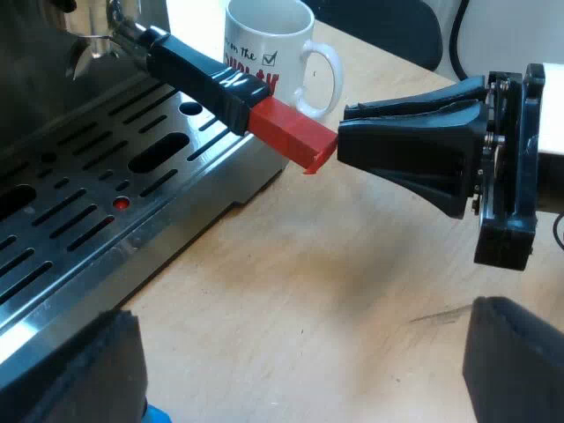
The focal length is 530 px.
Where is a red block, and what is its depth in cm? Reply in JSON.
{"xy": [290, 131], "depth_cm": 27.4}
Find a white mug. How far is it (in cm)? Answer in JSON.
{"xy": [270, 48], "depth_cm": 46.9}
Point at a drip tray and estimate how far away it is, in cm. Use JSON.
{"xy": [80, 219], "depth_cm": 34.8}
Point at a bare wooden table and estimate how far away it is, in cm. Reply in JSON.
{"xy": [335, 291], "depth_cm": 40.6}
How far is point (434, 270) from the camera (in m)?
0.43
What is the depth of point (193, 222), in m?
0.39
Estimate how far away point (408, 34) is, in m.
1.07
